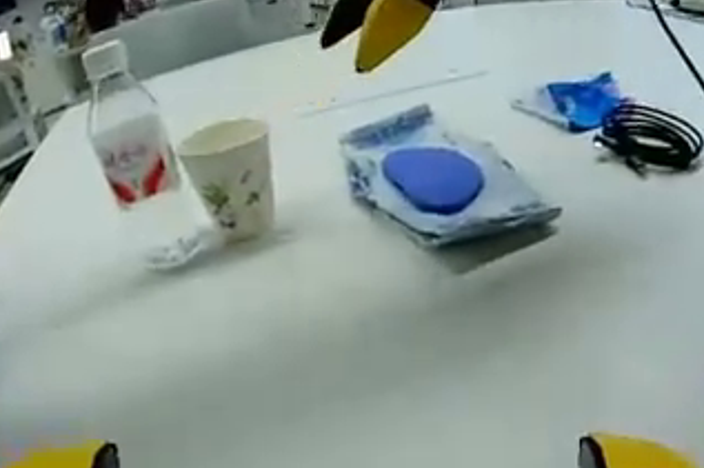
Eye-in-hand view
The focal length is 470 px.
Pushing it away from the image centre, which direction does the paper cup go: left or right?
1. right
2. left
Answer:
2.
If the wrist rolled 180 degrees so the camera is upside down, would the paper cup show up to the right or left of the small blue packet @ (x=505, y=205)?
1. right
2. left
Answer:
1.
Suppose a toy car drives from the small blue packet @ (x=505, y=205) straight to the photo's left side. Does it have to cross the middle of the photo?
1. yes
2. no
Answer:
1.
